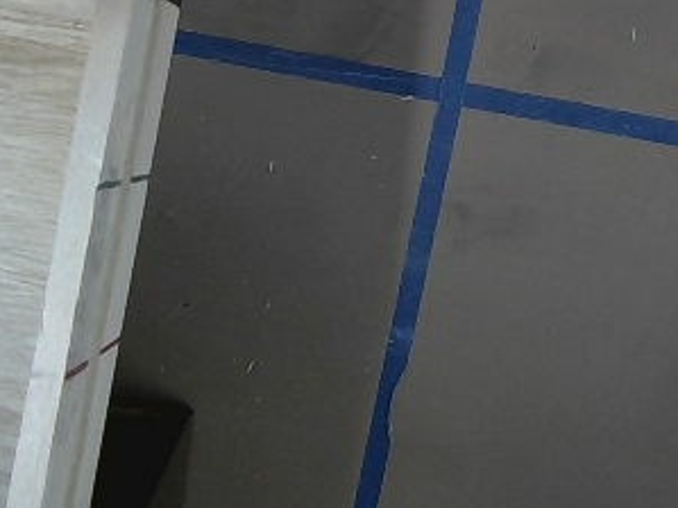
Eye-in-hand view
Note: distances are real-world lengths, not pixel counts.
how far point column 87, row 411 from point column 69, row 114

My estimate is 3.6 inches.

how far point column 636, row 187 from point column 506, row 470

My estimate is 5.2 inches.

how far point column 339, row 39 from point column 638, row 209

My estimate is 5.5 inches.

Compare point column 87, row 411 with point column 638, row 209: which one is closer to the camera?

It looks like point column 87, row 411 is nearer.

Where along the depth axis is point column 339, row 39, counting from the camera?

About 16.4 inches from the camera.

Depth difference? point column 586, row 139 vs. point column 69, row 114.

By about 3.8 inches.

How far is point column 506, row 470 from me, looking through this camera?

I'd estimate 18.0 inches.

